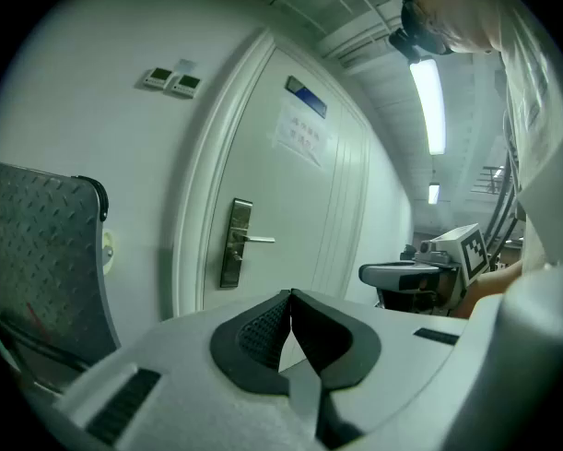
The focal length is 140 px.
Prompt: What is the depth separation between point [375, 282] and point [383, 211], the farther of the two (inches)? No need to be exact. Don't use digits.
Response: forty-eight inches

Prompt: I want the one farther from the camera, point [216, 231] or point [392, 281].
Response: point [216, 231]

Prompt: Looking at this photo, is point [391, 128] or the lock plate near [232, 243] farther from where the picture was taken?
Response: point [391, 128]

Prompt: Q: distance between point [392, 281] and the lock plate near [232, 243] (inches)? No need to be exact. Don't use digits.
Response: eighteen inches

Prompt: Which would the camera see as farther away: point [271, 314] or point [278, 184]?
Response: point [278, 184]

Prompt: What's the distance between point [216, 231] and point [271, 314] (inches)? No need to be exact. Don't use digits.
Response: seventeen inches

